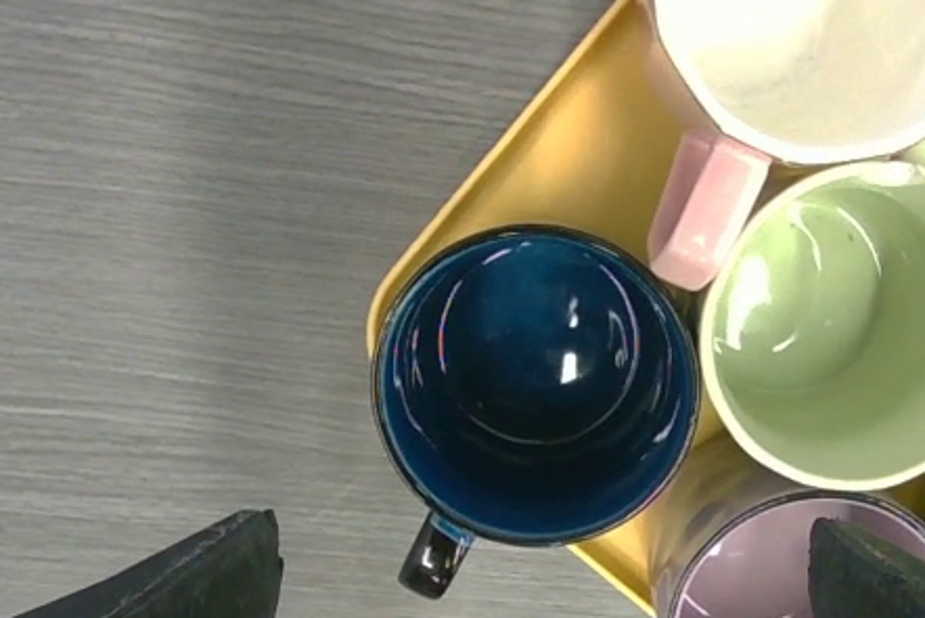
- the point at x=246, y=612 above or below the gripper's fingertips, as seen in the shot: below
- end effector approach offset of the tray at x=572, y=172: 18.7 cm
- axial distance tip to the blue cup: 14.0 cm
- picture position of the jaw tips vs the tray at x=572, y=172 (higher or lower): lower
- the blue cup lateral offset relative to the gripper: 0.5 cm left
